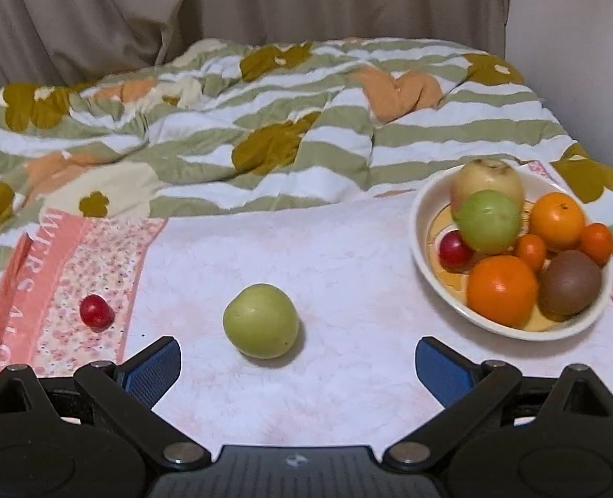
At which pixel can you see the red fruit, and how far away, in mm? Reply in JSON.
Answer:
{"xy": [95, 310], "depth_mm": 310}

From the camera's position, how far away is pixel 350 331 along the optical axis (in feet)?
0.982

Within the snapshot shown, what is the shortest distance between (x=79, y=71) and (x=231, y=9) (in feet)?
1.964

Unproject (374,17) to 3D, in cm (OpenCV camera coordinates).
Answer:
(25.2, -83.5, 120.4)

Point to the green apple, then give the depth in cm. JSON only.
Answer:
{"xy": [262, 320], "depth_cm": 26.5}

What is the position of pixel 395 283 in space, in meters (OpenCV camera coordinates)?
(0.076, 0.029, 0.323)

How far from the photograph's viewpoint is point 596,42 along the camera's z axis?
2.166 feet

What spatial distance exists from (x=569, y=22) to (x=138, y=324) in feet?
3.887

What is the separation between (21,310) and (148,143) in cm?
64.1

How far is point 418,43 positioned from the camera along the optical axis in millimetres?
1111

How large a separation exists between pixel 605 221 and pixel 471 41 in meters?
1.111

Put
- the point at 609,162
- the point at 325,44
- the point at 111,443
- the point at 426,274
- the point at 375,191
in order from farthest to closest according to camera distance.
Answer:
the point at 325,44 → the point at 609,162 → the point at 375,191 → the point at 426,274 → the point at 111,443

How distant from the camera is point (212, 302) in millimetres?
329

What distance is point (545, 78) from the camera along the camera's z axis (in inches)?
37.29

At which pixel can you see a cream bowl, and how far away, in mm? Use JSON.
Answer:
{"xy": [423, 255], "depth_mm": 308}

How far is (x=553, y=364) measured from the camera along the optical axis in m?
0.254

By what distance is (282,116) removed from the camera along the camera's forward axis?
2.760ft

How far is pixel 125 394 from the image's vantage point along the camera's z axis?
7.5 cm

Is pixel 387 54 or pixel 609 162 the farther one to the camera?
pixel 387 54

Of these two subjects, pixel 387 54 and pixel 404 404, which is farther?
pixel 387 54
